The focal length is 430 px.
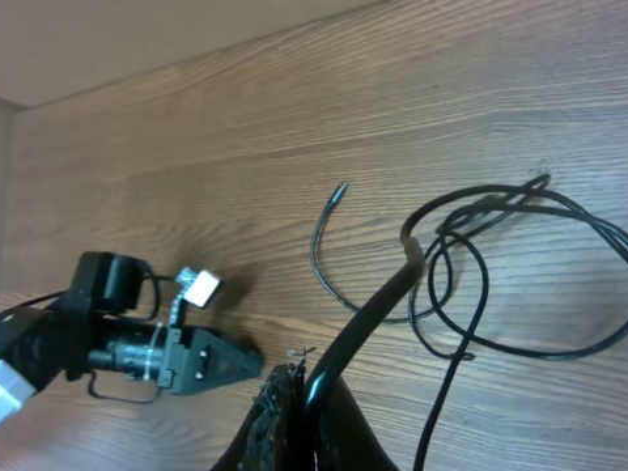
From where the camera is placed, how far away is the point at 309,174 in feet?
1.724

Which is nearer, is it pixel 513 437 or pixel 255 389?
pixel 513 437

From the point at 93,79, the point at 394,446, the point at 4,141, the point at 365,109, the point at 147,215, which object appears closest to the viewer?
the point at 394,446

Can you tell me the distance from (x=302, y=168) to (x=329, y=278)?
0.141 meters

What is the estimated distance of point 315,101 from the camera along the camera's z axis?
0.530 meters

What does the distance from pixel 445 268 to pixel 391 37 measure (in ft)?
0.891

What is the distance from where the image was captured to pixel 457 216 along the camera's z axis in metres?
0.433

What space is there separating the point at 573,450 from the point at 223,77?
0.602m

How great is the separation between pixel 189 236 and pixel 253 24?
0.305 m

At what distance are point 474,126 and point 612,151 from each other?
0.124 m

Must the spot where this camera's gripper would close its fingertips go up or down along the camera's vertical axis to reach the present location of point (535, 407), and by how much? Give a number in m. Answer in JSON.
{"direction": "down", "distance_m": 0.123}

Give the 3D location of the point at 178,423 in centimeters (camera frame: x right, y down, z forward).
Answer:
(-19.2, 26.6, 60.1)

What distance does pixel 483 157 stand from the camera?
42.5 centimetres

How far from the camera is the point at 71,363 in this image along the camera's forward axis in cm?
42.2

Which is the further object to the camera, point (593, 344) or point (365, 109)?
point (365, 109)

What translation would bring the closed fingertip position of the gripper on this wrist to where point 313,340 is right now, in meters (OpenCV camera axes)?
(-0.001, 0.091, 0.410)

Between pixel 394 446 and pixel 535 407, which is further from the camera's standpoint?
pixel 394 446

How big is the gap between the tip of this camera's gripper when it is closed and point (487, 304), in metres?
0.361

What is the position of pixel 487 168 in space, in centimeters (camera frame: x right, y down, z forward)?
(17.3, -6.7, 42.2)

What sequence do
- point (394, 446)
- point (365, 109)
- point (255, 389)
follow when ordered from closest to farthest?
point (394, 446), point (365, 109), point (255, 389)

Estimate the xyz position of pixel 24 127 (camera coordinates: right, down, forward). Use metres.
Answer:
(-0.609, -0.227, 0.887)

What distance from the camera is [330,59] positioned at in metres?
0.525

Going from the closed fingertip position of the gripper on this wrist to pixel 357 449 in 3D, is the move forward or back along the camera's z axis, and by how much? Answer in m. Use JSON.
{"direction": "back", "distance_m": 0.036}

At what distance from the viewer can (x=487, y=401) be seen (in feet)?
1.329

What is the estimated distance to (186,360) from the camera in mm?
422

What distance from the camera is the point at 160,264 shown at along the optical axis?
64.6 centimetres

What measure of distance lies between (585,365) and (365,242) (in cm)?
23.7
